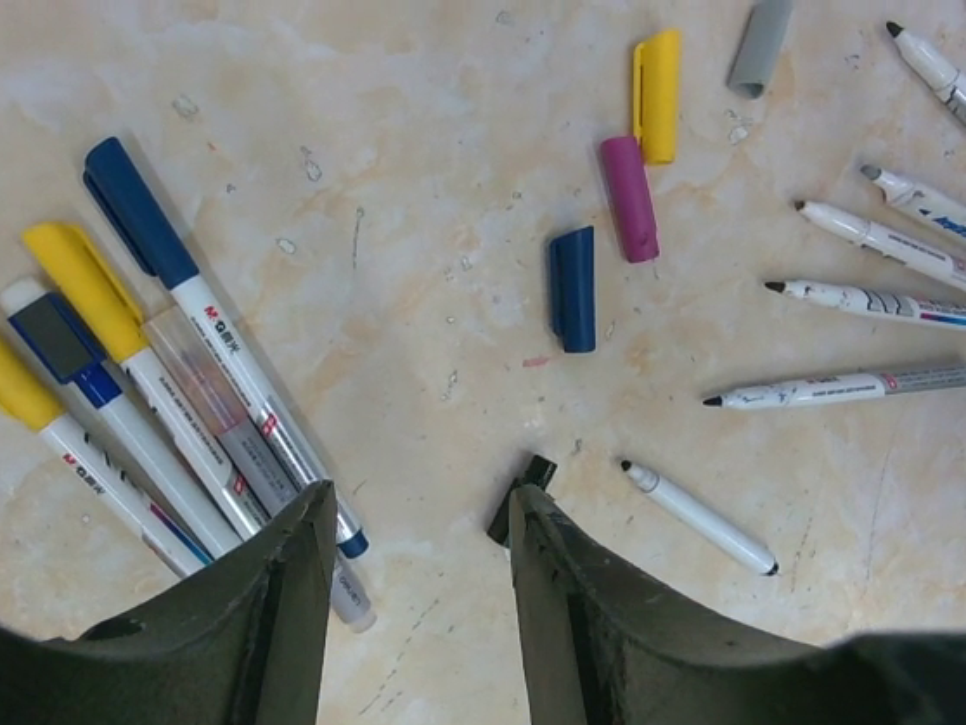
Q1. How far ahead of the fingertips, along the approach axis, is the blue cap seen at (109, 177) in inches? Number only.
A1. 3.3

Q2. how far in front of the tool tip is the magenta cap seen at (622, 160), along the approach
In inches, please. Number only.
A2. 5.0

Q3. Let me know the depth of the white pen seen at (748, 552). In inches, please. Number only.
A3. 10.4

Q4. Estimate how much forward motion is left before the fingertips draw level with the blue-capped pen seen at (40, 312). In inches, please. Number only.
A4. 2.2

